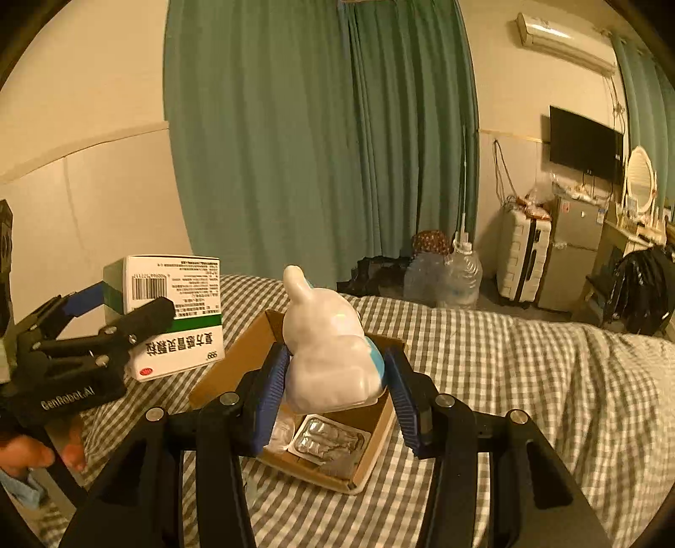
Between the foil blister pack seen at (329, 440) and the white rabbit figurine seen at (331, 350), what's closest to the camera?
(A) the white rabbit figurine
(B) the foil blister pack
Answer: (A)
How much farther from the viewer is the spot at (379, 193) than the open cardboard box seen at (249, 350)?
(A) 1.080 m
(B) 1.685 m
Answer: (B)
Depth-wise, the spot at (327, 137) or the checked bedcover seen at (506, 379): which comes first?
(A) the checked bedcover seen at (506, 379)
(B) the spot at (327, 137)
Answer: (A)
